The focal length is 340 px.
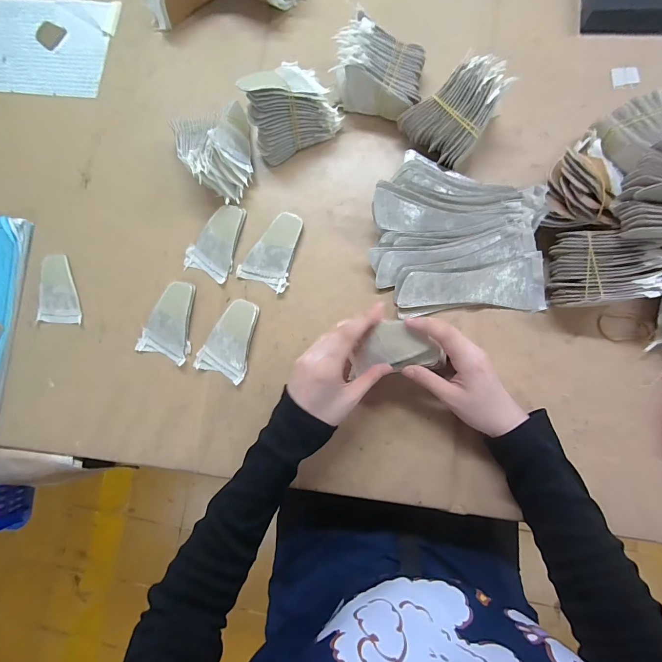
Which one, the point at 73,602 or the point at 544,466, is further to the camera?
the point at 73,602

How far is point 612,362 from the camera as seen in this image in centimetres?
38.2

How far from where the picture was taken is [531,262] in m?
0.38

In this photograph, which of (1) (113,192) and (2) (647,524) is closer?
(2) (647,524)

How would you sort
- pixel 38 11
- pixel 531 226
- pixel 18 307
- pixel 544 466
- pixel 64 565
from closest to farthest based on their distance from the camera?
pixel 544 466 < pixel 531 226 < pixel 18 307 < pixel 38 11 < pixel 64 565

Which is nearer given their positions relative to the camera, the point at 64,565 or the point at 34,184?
the point at 34,184

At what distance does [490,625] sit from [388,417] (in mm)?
199

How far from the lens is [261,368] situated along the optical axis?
16.38 inches

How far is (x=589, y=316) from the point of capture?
1.285 feet

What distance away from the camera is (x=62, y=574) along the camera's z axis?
3.486 feet

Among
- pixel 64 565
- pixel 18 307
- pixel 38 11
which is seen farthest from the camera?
pixel 64 565

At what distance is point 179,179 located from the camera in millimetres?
454

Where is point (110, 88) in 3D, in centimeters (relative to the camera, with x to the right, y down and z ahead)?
(-30.6, -33.7, 47.8)

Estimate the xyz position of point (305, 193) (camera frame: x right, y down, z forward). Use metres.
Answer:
(-0.032, -0.176, 0.441)

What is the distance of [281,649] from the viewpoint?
28.3 cm

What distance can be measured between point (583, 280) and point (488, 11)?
0.37 metres

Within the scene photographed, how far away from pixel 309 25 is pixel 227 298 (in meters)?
0.39

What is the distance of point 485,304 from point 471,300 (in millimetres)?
23

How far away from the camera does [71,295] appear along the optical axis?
444mm

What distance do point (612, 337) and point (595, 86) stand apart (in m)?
0.31

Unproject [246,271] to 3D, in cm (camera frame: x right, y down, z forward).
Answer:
(-10.6, -7.4, 43.0)

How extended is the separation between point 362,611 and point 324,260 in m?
0.35

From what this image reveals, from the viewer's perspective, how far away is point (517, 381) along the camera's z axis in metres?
0.39
